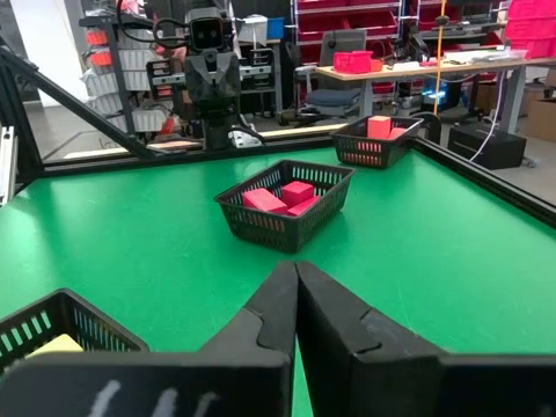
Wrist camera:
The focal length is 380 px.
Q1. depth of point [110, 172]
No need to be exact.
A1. 27 inches

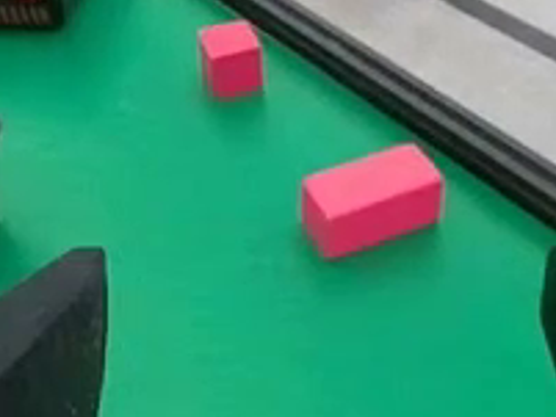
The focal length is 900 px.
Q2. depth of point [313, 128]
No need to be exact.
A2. 19 inches

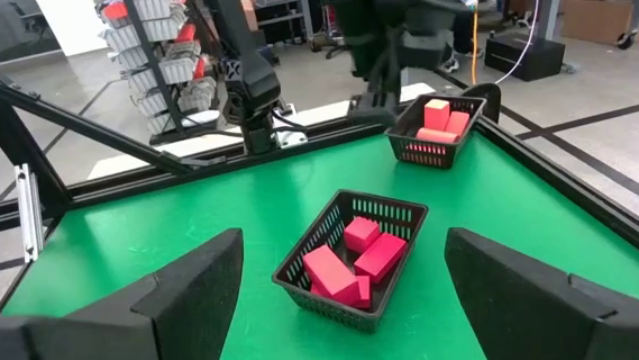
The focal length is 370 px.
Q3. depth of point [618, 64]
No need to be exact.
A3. 105 inches

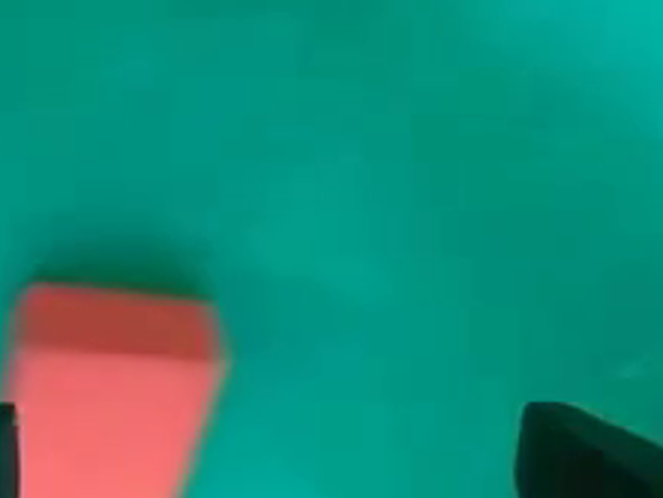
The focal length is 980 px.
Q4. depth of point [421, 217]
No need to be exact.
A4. 6 inches

